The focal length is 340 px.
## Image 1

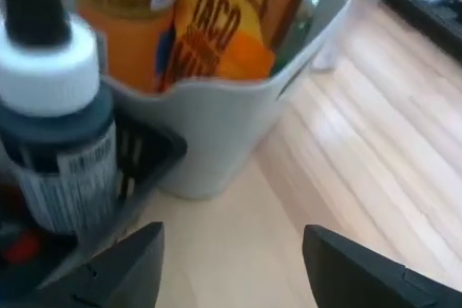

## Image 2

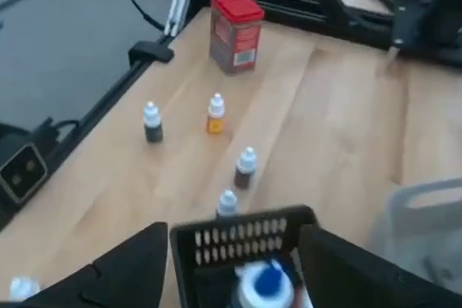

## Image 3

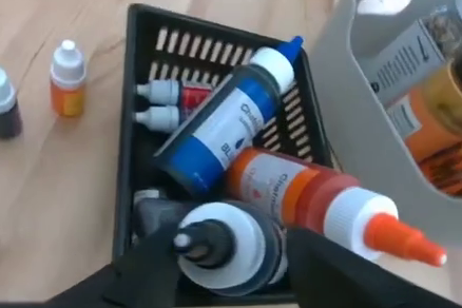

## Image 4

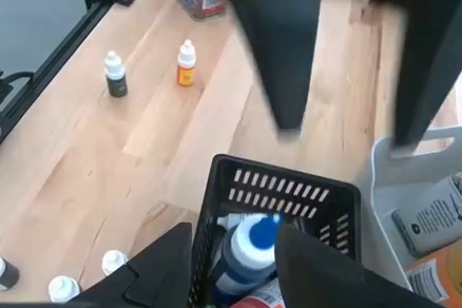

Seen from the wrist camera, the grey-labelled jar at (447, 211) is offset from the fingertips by 0.163 m right.
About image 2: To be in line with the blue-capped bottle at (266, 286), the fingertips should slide 0.020 m right.
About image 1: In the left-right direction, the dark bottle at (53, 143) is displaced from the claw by 0.053 m left.
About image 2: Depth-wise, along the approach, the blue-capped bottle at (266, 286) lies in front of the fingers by 0.053 m.
